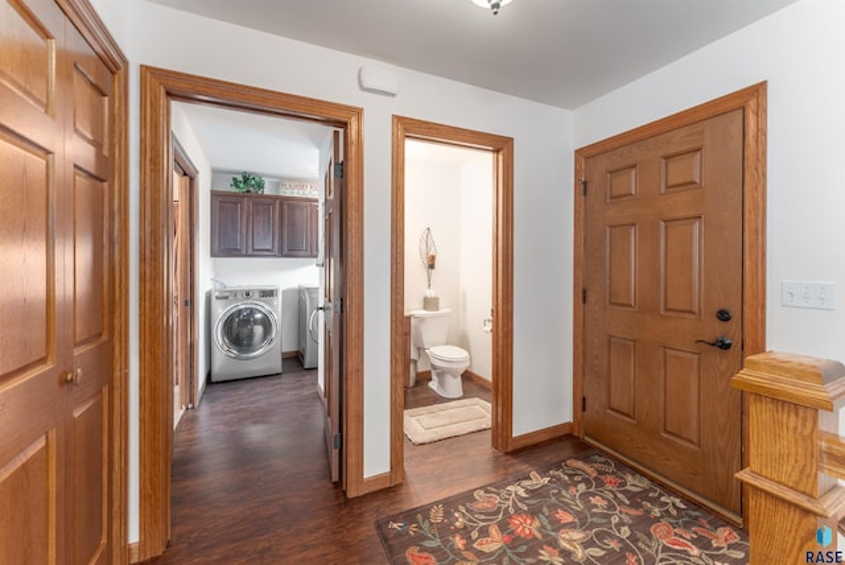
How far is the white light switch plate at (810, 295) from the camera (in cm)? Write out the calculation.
Edges: (780, 294), (834, 296)
True span ≈ 23.6 cm
Span in pixels = √((834 - 780)² + (296 - 294)²) = 54 px
Focal length ≈ 370 px
Depth = focal length · true span / span in pixels = 370 · 23.6 / 54 = 161.7 cm
